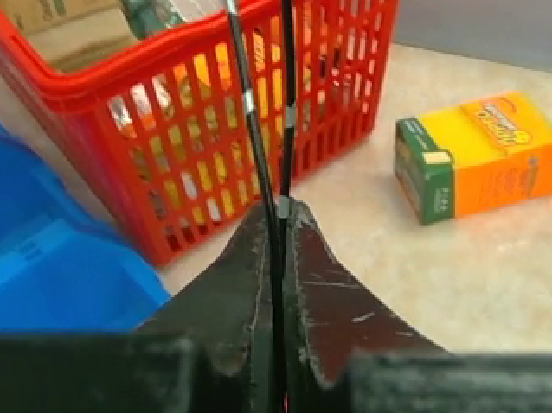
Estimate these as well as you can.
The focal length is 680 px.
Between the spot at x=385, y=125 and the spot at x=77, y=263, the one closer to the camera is the spot at x=77, y=263.
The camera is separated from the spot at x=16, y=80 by 588 millimeters.
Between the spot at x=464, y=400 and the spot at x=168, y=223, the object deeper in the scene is the spot at x=168, y=223.
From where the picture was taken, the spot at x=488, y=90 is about 704 millimeters away.
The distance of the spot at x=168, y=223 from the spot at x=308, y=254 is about 443 millimeters.
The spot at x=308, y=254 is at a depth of 110 millimeters.
